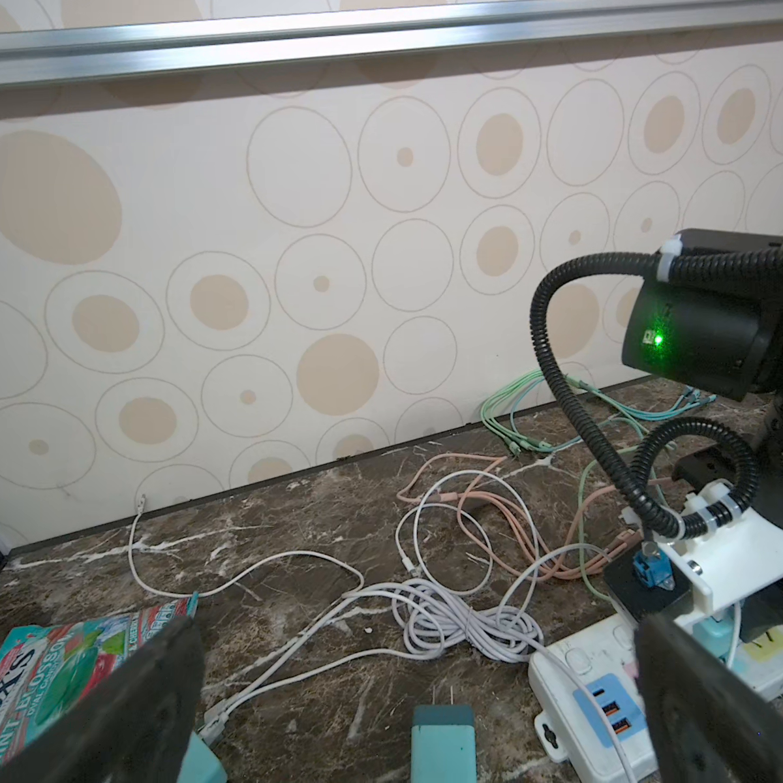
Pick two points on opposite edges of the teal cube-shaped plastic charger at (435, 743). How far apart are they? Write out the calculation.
True span ~ 4.0 cm
Edges: (412, 743), (475, 743)
Apparent span = 475 - 412 = 63 px
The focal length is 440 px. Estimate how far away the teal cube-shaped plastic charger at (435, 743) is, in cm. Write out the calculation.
Distance from the camera = focal length * true span / apparent span = 440 * 4.0 / 63 = 27.9 cm
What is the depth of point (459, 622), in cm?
35.4
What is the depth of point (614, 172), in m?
0.553
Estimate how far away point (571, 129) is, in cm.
51.3
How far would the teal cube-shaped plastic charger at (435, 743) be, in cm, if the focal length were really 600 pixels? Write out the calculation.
Distance from the camera = focal length * true span / apparent span = 600 * 4.0 / 63 = 38.1 cm
